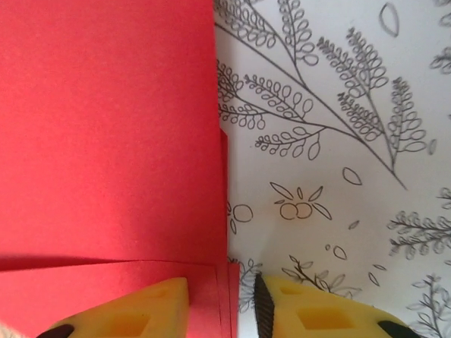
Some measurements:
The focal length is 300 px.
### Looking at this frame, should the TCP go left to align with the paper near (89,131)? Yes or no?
Yes

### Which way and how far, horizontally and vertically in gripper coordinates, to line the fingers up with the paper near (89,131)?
Left: 3.6 centimetres and up: 4.9 centimetres.

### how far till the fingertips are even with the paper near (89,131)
About 0.7 centimetres.

